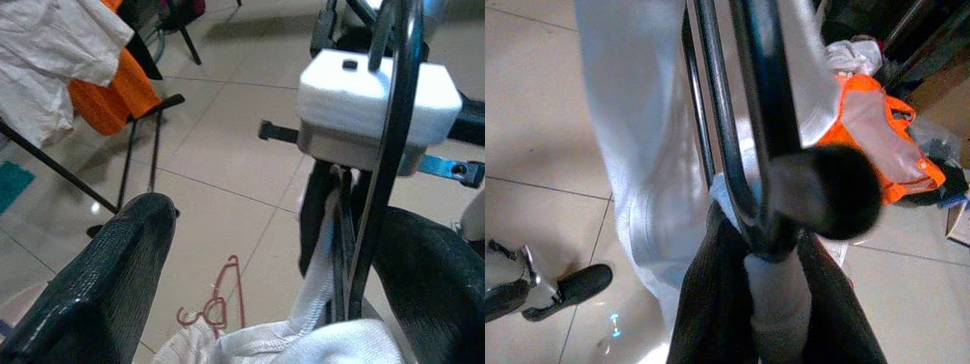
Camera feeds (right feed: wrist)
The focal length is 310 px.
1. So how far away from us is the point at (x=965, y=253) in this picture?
95.9 centimetres.
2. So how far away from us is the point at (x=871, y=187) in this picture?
4.9 centimetres.
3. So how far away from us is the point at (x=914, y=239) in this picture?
94.6 centimetres.
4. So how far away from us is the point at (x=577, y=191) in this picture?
79.6 centimetres.
